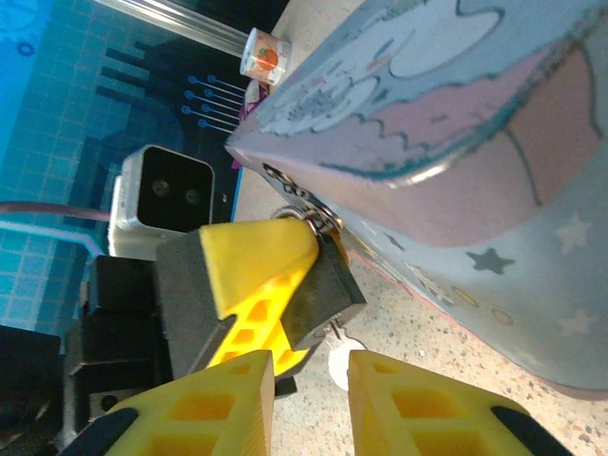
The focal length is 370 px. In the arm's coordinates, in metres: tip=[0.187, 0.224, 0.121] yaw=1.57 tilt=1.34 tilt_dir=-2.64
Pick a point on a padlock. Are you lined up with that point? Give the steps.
Padlock: pixel (328, 285)
Going straight down, the gripper lands at: (585, 396)
Error right in the image ≈ -0.011 m
Error up in the image ≈ 0.029 m
Image right, in the arm's axes = (cos(yaw), sin(yaw)) = (cos(1.57), sin(1.57)) = (0.001, 1.000)
Image up, in the arm's axes = (-sin(yaw), cos(yaw)) = (-1.000, 0.001)
Move = error right × image right + error up × image up = -0.011 × (0.001, 1.000) + 0.029 × (-1.000, 0.001) = (-0.029, -0.011) m
New position = tip + move = (0.187, 0.224) + (-0.029, -0.011) = (0.158, 0.213) m
Length of the move = √((-0.029)² + (-0.011)²) = 0.031 m
Lined up (within 0.02 m)? 0.031 ≥ 0.02, so no
